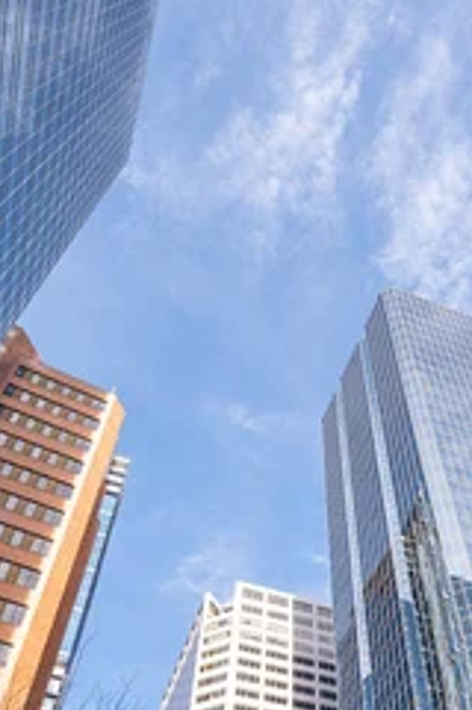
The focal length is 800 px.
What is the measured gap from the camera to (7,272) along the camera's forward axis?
149ft

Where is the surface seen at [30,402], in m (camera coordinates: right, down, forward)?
(-15.34, 4.17, 63.30)

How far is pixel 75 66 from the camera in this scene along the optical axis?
50042mm

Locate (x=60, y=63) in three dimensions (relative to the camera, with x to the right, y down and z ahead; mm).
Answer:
(-8819, -14426, 46997)

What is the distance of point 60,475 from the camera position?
2229 inches

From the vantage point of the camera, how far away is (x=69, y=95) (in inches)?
1973

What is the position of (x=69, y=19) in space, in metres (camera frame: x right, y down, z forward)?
(-8.33, -16.67, 47.40)

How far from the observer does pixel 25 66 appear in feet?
135

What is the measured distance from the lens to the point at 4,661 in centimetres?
4142

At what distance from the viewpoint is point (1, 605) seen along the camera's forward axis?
44928 millimetres

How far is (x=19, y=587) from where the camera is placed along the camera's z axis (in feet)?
153

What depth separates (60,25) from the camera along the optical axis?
45.9m
